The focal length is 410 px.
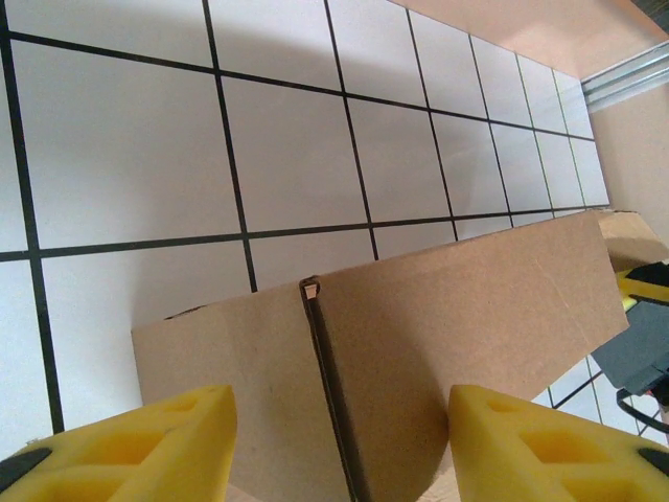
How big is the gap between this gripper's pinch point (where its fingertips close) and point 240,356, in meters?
0.03

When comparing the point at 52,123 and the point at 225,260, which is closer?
the point at 52,123

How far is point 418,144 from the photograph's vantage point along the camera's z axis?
35.1 cm

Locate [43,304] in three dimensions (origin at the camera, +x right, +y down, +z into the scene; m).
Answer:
(-0.123, 0.022, 0.175)

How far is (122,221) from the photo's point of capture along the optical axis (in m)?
0.20

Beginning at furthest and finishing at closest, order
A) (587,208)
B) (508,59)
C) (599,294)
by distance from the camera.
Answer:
(587,208) > (508,59) > (599,294)

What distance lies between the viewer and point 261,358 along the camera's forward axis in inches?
3.64

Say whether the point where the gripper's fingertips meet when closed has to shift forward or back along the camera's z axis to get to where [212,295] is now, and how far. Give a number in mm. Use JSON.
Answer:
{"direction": "forward", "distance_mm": 127}

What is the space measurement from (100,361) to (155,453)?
0.473 ft

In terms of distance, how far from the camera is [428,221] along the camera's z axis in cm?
34.1

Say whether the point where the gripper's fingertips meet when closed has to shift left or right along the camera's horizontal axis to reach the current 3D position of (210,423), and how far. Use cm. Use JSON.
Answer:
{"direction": "left", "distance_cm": 2.4}

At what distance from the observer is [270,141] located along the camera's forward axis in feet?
0.85

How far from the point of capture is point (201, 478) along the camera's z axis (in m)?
0.07

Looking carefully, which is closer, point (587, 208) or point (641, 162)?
point (587, 208)

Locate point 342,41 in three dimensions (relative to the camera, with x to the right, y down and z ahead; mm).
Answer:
(7, -163, 315)

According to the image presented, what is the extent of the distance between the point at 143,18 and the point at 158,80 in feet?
0.12

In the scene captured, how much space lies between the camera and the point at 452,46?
412mm

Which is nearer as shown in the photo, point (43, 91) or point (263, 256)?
point (43, 91)

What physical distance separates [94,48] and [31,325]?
0.449 ft

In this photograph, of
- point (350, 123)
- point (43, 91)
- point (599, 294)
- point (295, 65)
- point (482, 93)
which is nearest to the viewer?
point (599, 294)

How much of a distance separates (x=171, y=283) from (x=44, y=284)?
54 millimetres

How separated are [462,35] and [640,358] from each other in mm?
354

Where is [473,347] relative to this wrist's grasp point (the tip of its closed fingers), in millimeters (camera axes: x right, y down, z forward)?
(34, -10, 11)

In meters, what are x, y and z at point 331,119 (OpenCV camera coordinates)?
(0.000, -0.095, 0.295)

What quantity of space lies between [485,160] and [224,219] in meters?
0.29

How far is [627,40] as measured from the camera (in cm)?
52.3

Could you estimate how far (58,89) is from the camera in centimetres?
19.2
